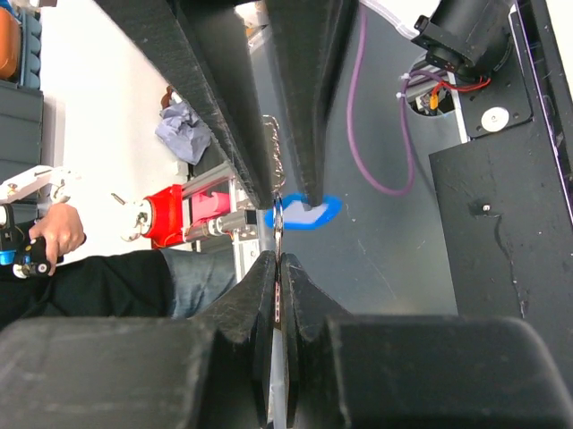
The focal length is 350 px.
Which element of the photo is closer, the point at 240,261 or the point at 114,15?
the point at 114,15

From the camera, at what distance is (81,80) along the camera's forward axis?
6.915ft

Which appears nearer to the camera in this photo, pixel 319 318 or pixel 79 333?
pixel 79 333

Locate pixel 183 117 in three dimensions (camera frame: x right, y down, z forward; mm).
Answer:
(-652, -617, 2260)

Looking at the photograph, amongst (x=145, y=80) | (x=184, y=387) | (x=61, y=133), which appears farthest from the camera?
(x=145, y=80)

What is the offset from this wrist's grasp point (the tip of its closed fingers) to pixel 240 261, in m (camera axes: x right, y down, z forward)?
(-0.093, 0.086, 0.615)

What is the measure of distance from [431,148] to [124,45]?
2.487 metres

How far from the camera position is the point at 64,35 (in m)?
2.112

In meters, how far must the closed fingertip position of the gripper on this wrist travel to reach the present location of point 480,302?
0.376

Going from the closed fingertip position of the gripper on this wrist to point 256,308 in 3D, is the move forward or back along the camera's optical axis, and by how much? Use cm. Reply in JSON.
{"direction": "back", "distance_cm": 6.5}

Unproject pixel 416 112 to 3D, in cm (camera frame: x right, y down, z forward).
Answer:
(18.9, -14.5, 50.2)

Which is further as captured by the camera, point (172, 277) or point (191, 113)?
point (191, 113)

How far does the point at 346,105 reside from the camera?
590 mm

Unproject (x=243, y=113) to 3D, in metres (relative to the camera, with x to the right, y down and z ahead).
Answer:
(-0.013, -0.032, 0.112)

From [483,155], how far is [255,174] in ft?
1.334

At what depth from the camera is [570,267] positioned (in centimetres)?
36.6

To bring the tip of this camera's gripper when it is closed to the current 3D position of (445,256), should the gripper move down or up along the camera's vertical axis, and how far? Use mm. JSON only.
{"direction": "down", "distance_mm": 37}

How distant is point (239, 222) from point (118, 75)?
80.39 inches

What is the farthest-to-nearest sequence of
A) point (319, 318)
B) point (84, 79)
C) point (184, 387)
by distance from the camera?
point (84, 79) > point (319, 318) > point (184, 387)

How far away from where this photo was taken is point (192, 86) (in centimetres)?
9.7

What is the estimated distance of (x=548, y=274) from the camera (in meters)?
0.378

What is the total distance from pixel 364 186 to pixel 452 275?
0.185m

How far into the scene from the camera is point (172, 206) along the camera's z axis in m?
0.900

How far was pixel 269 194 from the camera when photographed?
0.128m

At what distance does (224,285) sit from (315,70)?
1030 millimetres

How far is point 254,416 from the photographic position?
7.0cm

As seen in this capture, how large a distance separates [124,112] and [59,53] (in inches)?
18.43
